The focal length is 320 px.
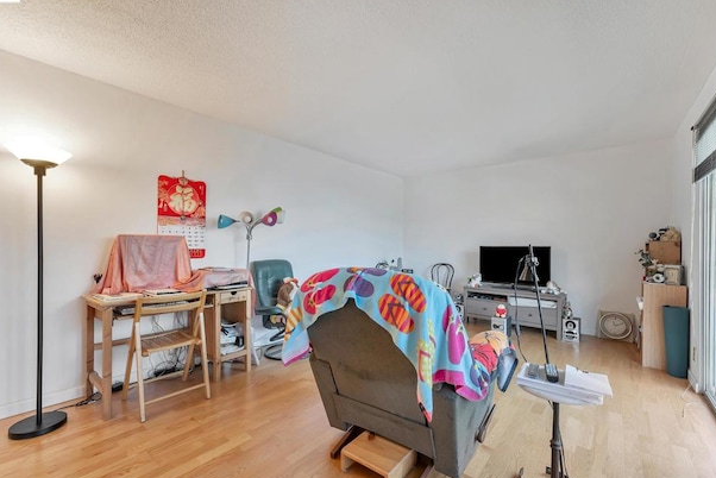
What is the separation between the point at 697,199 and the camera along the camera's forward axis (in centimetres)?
263

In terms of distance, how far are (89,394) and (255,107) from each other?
108 inches

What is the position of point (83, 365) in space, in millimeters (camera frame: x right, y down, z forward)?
(-2155, 998, 2518)

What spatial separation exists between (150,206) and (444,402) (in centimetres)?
286

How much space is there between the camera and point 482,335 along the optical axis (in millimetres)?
2021

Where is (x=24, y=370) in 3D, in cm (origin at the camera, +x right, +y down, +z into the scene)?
(-237, 94, 228)

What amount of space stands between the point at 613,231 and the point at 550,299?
3.90ft

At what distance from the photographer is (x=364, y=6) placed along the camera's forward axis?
66.9 inches

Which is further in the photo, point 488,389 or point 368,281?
point 488,389

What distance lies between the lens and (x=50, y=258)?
239 cm

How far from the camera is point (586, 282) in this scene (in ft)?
13.8

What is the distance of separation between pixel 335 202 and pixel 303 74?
239 centimetres

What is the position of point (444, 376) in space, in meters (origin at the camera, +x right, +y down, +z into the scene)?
(0.35, 0.57, 1.30)

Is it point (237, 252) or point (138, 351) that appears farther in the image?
point (237, 252)

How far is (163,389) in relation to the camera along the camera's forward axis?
2.64 m

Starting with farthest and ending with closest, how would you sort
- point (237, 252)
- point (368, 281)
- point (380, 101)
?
point (237, 252)
point (380, 101)
point (368, 281)

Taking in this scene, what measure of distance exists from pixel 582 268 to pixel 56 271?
558 cm

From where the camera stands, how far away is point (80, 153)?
2520 mm

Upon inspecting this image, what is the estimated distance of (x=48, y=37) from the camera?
203 centimetres

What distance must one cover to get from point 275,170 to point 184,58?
171 centimetres

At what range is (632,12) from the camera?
5.58 ft

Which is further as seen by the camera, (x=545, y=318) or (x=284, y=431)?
(x=545, y=318)

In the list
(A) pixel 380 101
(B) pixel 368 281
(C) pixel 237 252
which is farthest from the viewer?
(C) pixel 237 252
